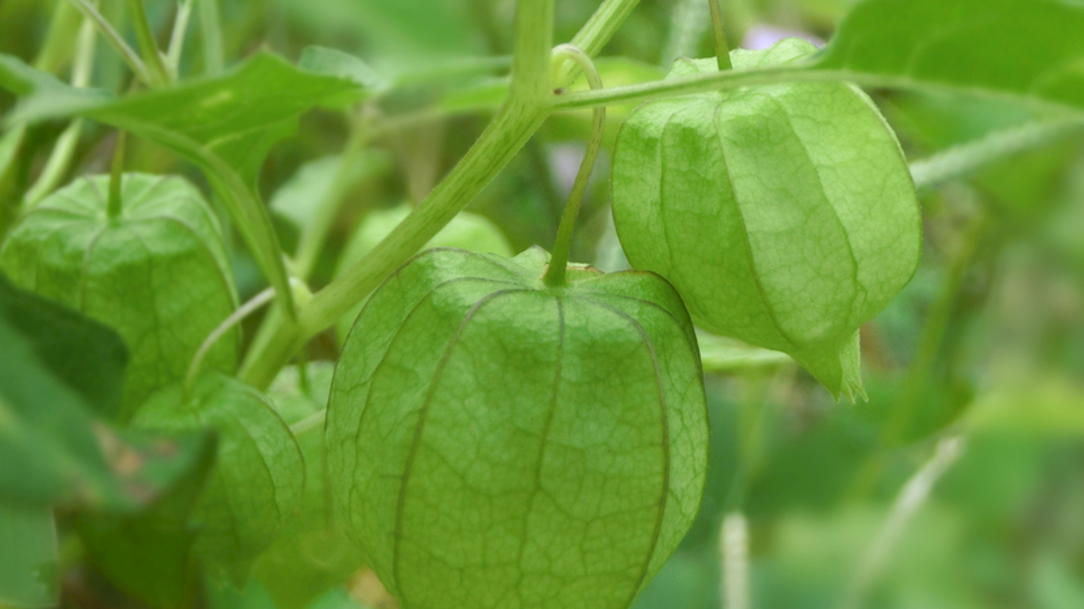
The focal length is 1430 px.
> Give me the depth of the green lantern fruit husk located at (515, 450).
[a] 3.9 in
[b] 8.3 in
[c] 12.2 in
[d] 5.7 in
[a] 3.9 in
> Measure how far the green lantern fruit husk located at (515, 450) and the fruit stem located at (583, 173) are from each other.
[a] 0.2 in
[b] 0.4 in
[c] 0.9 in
[c] 0.9 in
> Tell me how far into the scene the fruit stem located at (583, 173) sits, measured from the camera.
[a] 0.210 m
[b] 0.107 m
[b] 0.107 m
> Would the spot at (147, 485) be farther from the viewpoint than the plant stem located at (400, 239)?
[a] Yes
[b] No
[b] No
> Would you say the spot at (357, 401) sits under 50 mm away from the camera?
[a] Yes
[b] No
[b] No
